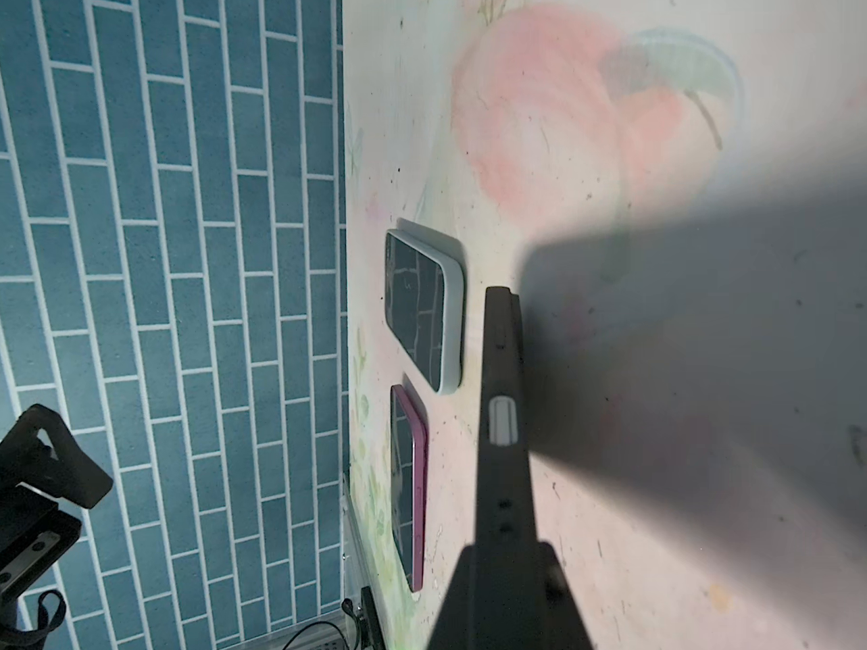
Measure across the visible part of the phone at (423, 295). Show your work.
Physical span ≈ 7.6 cm
Edge pixels: (422, 375), (425, 243)
Span in pixels = √((425 - 422)² + (375 - 243)²) = 132 px
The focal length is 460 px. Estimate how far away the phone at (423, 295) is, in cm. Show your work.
Depth = focal length · physical span / span in pixels = 460 · 7.6 / 132 = 26.5 cm
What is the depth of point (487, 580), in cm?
7.6
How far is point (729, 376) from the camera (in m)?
0.107
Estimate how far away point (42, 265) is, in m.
0.519
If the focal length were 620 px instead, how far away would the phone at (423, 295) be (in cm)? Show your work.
Depth = focal length · physical span / span in pixels = 620 · 7.6 / 132 = 35.7 cm
